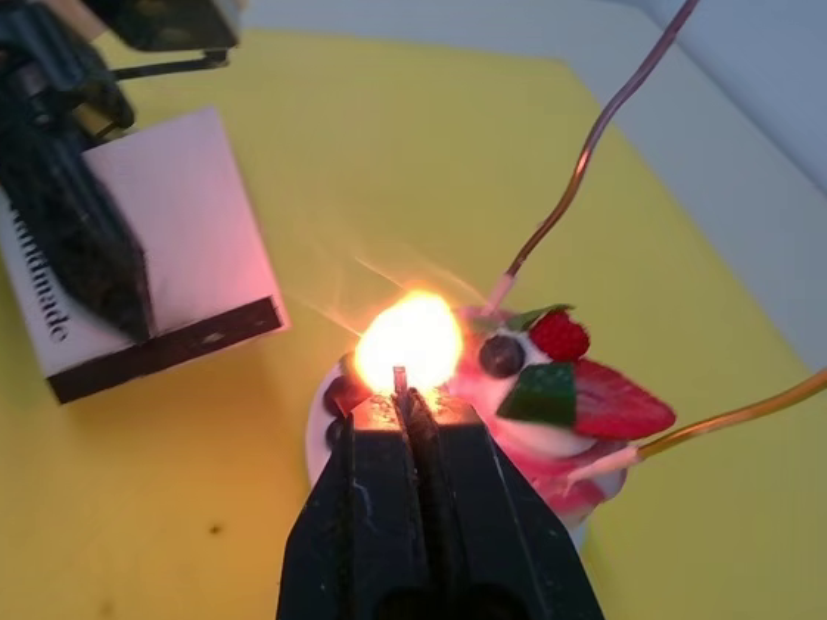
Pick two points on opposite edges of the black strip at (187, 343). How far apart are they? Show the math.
Real size ≈ 8.2 cm
Opposite edges: (53, 391), (275, 312)
Size in pixels = √((275 − 53)² + (391 − 312)²) = 236 px
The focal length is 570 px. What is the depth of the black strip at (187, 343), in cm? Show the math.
Depth = focal length × real size / size in pixels = 570 × 8.2 / 236 = 19.8 cm
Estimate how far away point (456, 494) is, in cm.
6.8
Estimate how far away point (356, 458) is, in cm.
7.2
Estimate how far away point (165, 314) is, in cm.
19.0
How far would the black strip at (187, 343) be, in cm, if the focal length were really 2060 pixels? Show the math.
Depth = focal length × real size / size in pixels = 2060 × 8.2 / 236 = 71.6 cm
